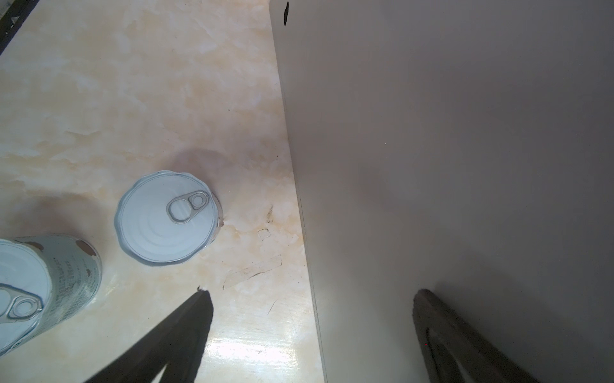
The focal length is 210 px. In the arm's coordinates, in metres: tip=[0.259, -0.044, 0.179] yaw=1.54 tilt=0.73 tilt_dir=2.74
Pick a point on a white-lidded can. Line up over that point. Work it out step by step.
White-lidded can: at (169, 221)
Spot straight below the gripper: (263, 259)
Error right in the picture: about -0.085 m
Error up in the picture: about 0.038 m
Picture right, in the arm's axes = (cos(yaw), sin(yaw)) = (cos(1.54), sin(1.54)) = (0.031, 1.000)
Picture up, in the arm's axes = (-sin(yaw), cos(yaw)) = (-1.000, 0.031)
Move = error right * picture right + error up * picture up = -0.085 * (0.031, 1.000) + 0.038 * (-1.000, 0.031) = (-0.041, -0.084) m
New position = tip + move = (0.259, -0.044) + (-0.041, -0.084) = (0.218, -0.128) m
Distance to move = sqrt((-0.041)^2 + (-0.084)^2) = 0.093 m
Already lined up (within 0.02 m)? 0.093 >= 0.02, so no
